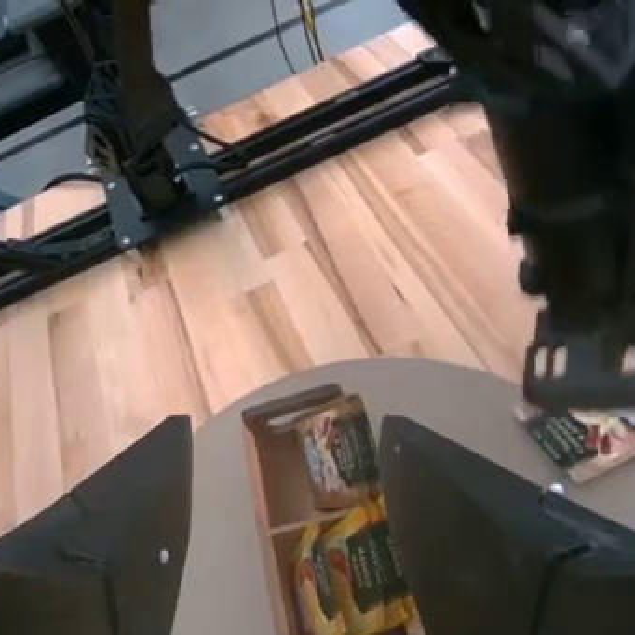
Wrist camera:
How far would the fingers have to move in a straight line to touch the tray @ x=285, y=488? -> 286 mm
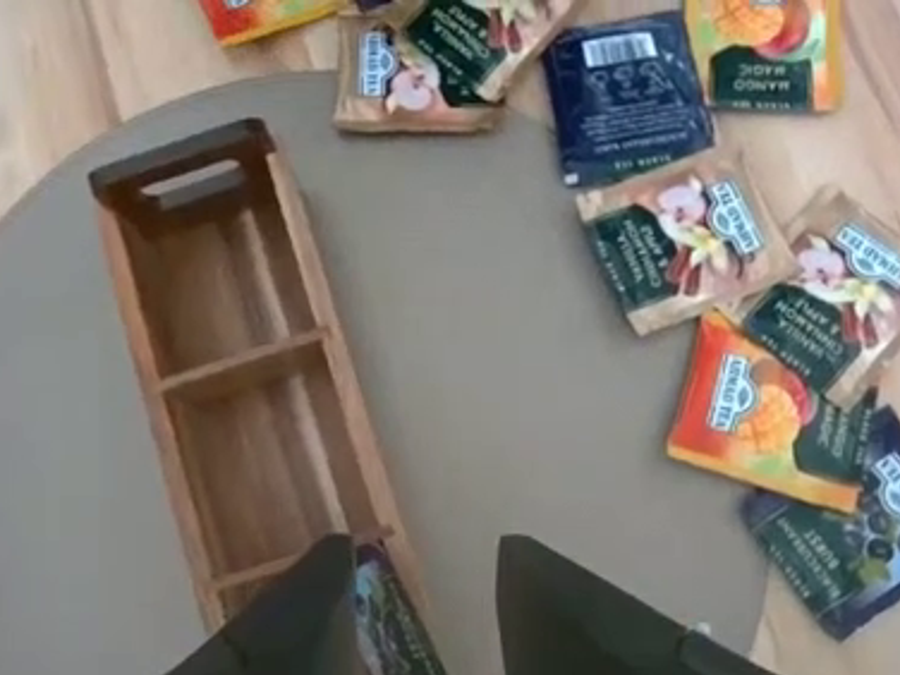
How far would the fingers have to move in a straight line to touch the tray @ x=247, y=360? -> 192 mm
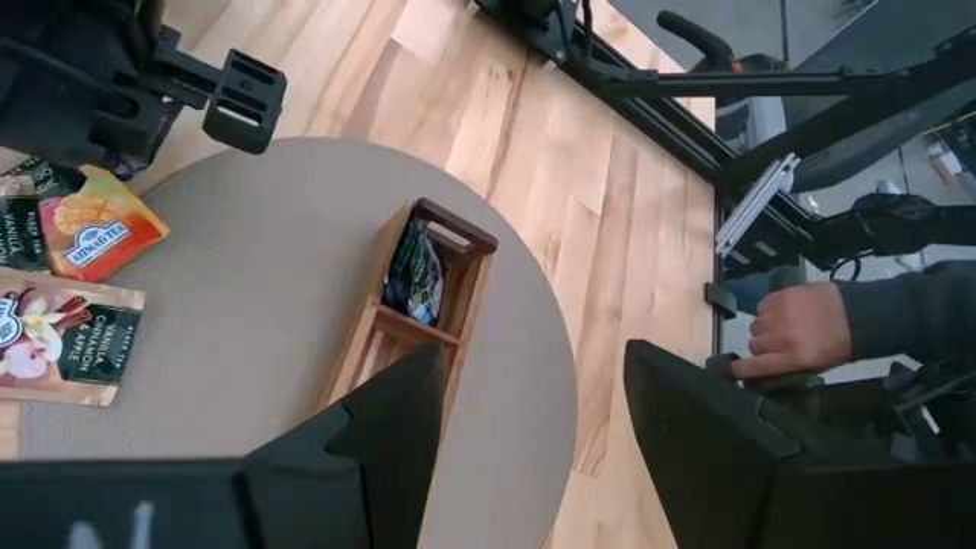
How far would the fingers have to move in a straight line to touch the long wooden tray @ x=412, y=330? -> 245 mm
